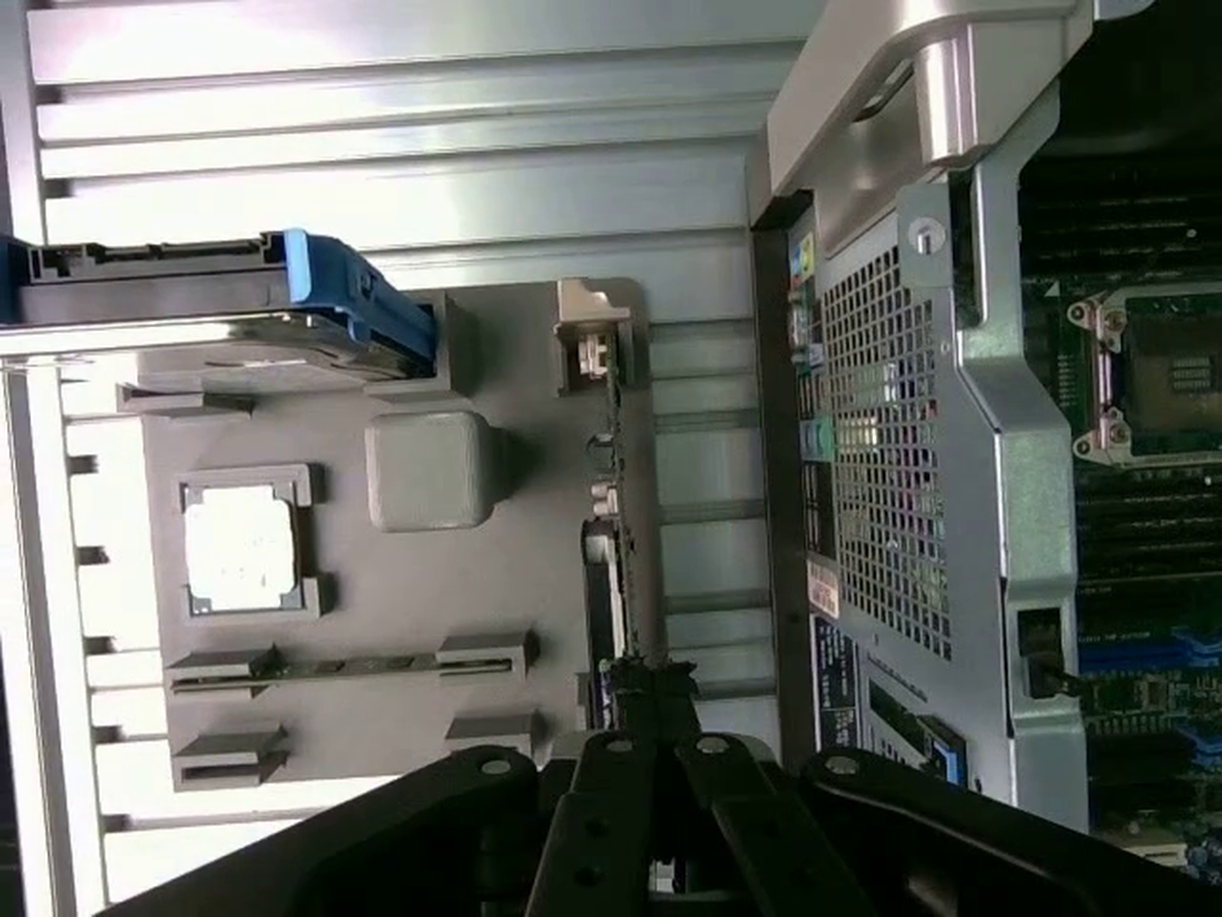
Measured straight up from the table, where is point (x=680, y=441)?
Its height is 0 inches.
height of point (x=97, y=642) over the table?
Its height is 0 inches.
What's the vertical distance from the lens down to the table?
The camera is at 13 inches.
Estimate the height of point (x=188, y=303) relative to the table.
It's 6 inches up.
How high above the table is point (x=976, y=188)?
It's 6 inches up.
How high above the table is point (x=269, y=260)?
Its height is 6 inches.
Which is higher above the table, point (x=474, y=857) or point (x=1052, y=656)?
It's point (x=474, y=857).
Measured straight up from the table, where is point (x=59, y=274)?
Its height is 6 inches.
